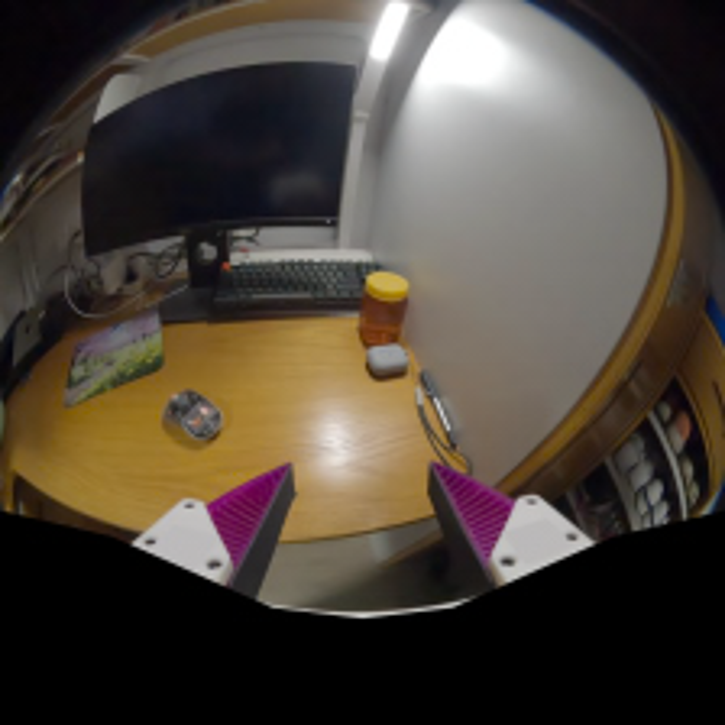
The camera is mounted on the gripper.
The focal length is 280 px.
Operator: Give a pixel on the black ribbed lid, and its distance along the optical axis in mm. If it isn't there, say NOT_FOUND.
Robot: NOT_FOUND
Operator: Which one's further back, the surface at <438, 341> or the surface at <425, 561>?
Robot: The surface at <425, 561>.
